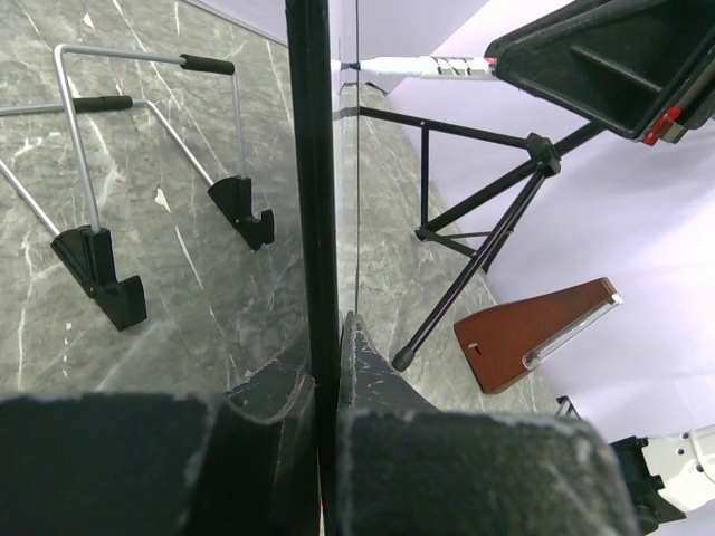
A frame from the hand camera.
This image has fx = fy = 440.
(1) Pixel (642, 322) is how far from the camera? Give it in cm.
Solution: 72.9 centimetres
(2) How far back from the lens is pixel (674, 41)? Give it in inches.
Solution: 7.9 inches
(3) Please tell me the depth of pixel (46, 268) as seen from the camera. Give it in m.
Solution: 0.271 metres
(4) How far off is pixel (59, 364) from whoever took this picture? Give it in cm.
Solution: 25.1 centimetres
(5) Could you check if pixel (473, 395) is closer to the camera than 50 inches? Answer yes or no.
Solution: yes
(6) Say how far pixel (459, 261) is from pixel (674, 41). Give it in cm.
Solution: 56.5 centimetres
